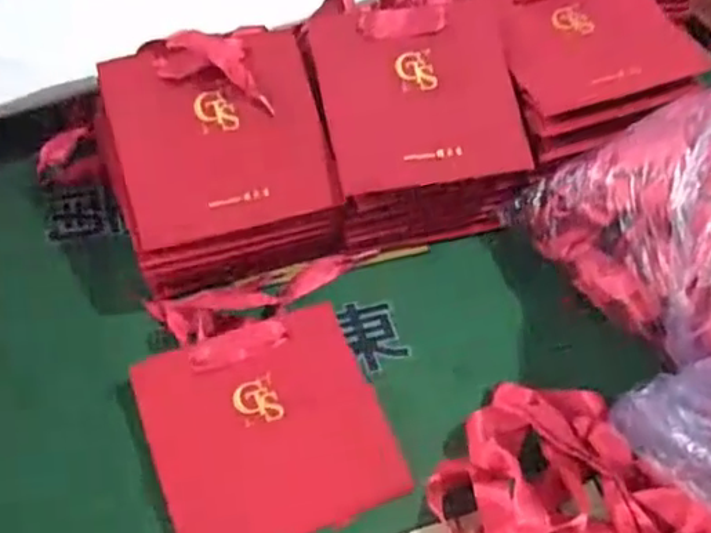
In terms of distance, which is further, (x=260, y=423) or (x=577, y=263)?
(x=577, y=263)

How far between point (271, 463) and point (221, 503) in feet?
0.12

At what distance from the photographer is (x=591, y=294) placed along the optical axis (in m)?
0.53

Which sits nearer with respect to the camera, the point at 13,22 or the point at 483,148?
the point at 483,148

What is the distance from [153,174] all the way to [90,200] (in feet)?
0.40

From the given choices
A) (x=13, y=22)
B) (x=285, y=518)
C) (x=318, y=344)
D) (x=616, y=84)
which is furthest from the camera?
(x=13, y=22)

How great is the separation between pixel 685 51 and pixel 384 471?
386 mm

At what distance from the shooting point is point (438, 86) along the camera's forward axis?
0.56m

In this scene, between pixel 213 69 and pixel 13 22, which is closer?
pixel 213 69

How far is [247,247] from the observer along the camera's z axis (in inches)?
21.12

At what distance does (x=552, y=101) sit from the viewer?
561 mm

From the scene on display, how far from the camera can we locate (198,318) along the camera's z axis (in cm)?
52.7

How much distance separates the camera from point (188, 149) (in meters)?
0.53

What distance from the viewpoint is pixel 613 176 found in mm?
511

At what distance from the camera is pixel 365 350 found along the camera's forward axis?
1.754 feet

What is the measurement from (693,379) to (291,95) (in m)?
0.32

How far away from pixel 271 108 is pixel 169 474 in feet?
0.84

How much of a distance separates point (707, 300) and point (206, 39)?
363mm

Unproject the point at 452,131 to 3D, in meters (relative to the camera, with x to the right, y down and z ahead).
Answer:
(0.069, -0.096, 0.551)

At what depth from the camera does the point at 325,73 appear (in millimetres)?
560

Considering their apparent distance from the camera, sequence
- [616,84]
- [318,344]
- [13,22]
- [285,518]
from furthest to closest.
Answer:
[13,22], [616,84], [318,344], [285,518]

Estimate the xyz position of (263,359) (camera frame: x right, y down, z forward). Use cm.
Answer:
(-6.0, 6.1, 50.4)

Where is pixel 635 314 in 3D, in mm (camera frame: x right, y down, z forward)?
(187, 32, 508)
